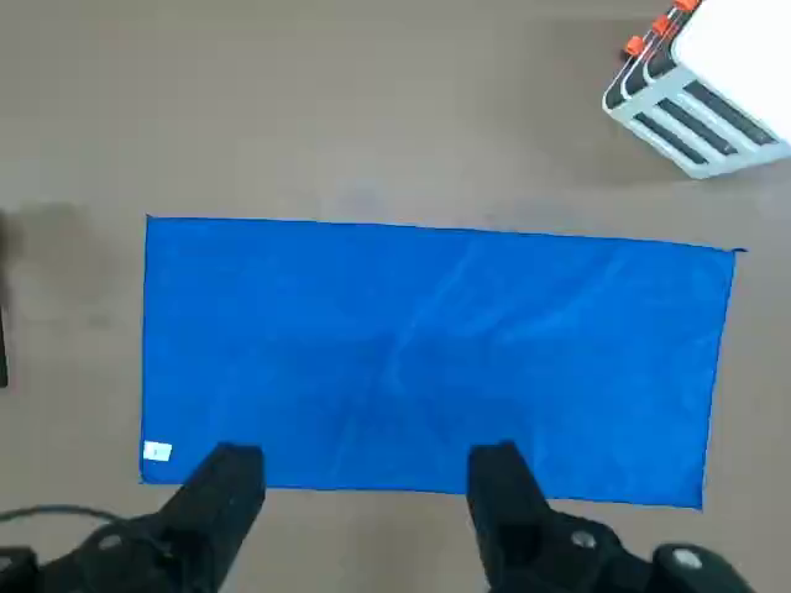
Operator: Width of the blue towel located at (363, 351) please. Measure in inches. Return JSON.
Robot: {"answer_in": 13.3}
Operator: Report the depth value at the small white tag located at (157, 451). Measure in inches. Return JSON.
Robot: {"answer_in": 24.1}
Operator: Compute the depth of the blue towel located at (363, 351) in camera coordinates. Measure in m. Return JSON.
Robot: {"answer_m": 0.604}
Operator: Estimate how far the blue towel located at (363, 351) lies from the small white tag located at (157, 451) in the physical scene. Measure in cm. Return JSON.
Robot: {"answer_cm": 29.8}
